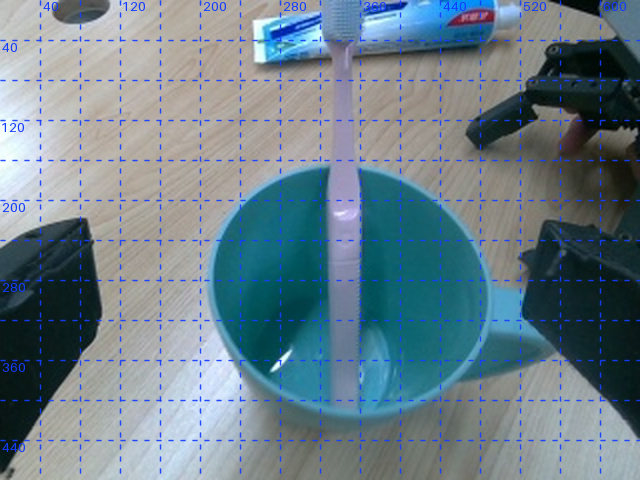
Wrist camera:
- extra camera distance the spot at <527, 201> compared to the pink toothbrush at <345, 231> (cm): 13
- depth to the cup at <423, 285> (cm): 18
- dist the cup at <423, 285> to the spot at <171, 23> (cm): 32
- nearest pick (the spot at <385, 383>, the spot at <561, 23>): spot at <385, 383>
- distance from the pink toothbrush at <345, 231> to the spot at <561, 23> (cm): 37
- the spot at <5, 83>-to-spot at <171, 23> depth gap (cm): 5
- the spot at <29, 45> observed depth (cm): 33
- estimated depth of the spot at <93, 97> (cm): 30
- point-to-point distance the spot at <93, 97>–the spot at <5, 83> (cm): 7
